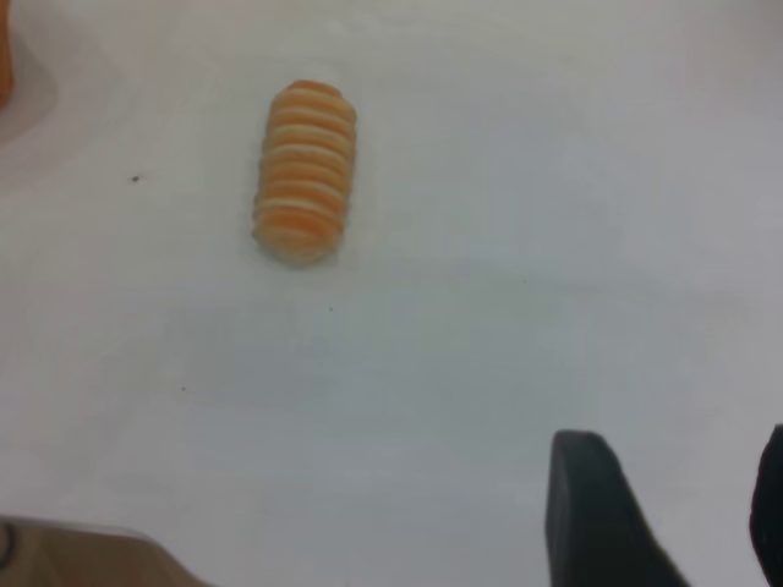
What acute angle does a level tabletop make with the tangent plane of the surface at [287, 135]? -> 12°.
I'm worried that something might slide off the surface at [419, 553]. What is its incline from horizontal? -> 0°.
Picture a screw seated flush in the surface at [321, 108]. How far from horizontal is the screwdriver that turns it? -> 76°.
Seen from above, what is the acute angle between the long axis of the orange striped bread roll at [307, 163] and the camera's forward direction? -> 0°.
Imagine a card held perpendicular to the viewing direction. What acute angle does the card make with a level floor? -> 31°.
